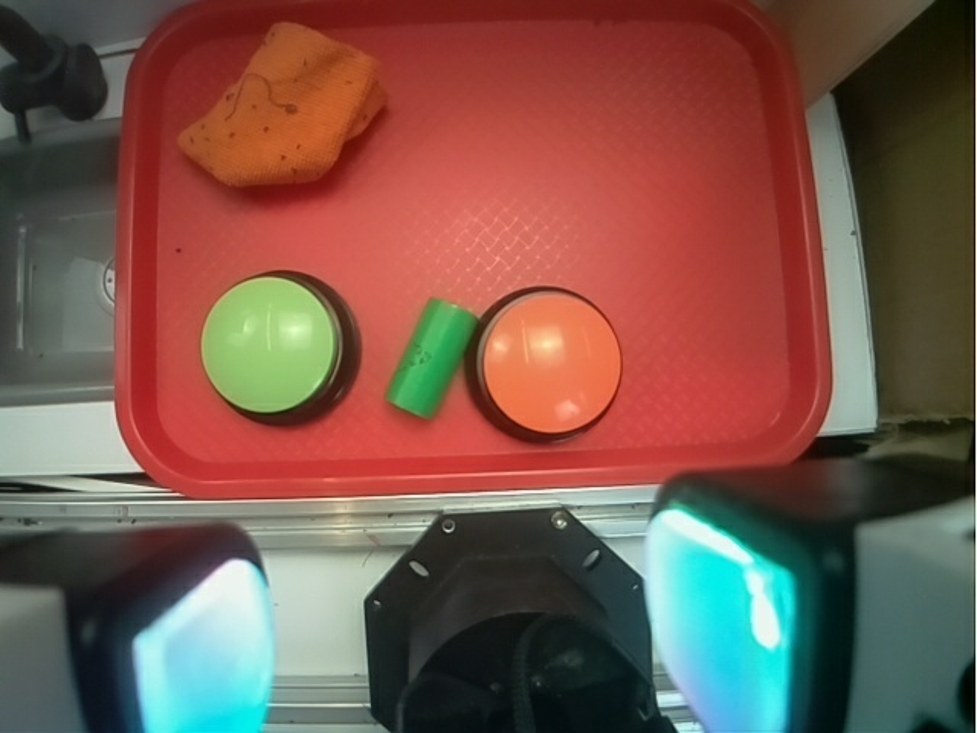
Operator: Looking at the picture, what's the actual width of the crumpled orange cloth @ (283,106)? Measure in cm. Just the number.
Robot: 6.8
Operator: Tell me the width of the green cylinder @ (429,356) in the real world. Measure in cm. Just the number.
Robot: 2.8
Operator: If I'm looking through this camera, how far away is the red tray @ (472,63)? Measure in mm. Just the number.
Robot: 299
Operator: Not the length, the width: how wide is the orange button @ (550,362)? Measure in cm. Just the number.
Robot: 7.3
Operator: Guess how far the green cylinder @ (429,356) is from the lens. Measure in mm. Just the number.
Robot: 261
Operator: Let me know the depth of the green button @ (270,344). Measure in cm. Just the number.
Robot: 25.3
